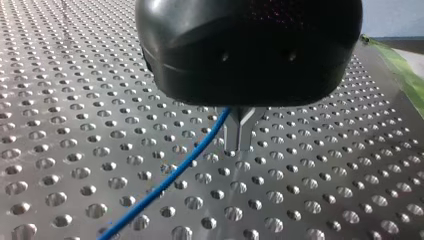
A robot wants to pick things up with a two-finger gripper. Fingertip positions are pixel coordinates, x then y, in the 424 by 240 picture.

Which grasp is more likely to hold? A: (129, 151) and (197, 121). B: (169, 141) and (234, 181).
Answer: B

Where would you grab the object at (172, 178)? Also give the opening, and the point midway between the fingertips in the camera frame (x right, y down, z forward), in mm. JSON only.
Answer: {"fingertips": [[157, 183], [226, 144]], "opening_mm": 55, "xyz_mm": [-11, 18, 167]}

